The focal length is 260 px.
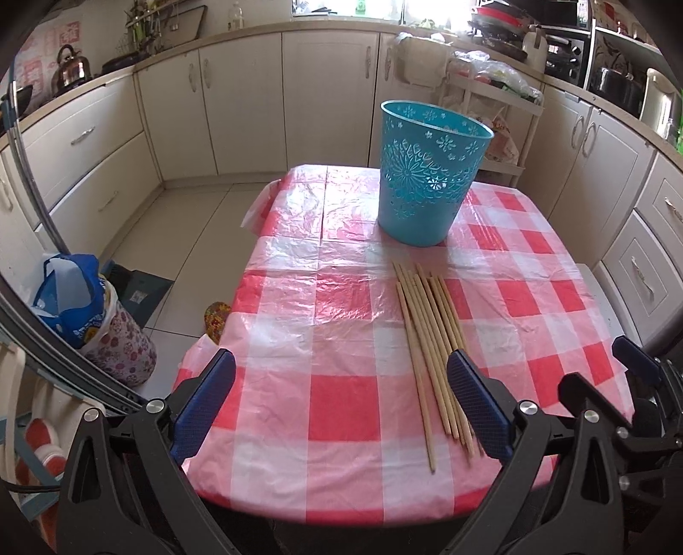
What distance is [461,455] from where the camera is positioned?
0.523 feet

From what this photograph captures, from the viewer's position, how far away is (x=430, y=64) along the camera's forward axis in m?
0.634

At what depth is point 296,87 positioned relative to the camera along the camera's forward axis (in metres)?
0.846

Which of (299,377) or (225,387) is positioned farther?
(299,377)

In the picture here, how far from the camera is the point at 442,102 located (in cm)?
78.5

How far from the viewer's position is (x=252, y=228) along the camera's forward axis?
512 mm

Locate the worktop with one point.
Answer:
[249,32]

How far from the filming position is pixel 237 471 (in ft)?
0.476

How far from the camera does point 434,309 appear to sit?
0.852 feet

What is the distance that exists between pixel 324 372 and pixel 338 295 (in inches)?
3.33

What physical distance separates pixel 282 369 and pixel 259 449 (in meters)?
0.072

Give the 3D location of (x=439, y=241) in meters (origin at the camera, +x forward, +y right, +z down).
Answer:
(0.324, 0.130, -0.046)

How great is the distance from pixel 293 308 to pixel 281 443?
5.04 inches

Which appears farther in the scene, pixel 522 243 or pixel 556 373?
pixel 522 243

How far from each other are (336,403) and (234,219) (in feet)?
3.324

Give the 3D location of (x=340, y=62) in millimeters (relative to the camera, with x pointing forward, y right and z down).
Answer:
(764, 5, -826)

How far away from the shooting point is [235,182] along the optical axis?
120.1 cm

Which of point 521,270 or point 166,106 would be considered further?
point 166,106
